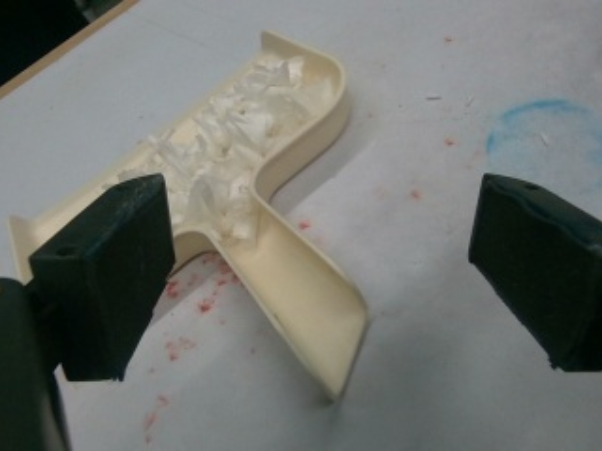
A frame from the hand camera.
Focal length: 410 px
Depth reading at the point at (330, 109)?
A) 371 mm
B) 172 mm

B

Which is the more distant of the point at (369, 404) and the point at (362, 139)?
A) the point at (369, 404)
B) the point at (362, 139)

B

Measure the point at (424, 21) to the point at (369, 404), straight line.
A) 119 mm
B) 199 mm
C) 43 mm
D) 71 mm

B

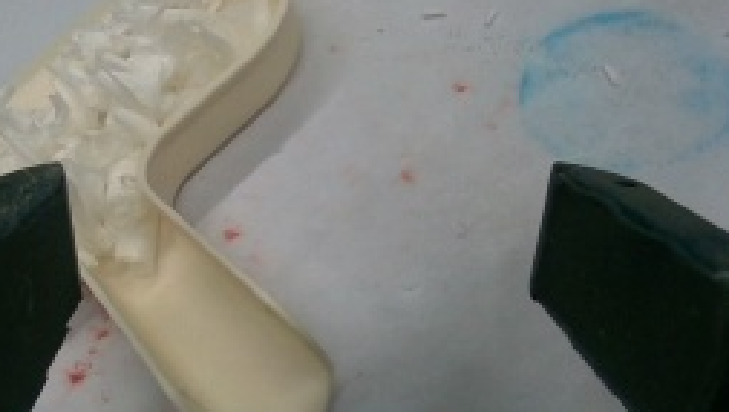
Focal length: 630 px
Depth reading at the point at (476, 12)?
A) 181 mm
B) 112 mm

A

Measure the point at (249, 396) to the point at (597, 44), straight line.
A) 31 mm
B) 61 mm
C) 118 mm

C

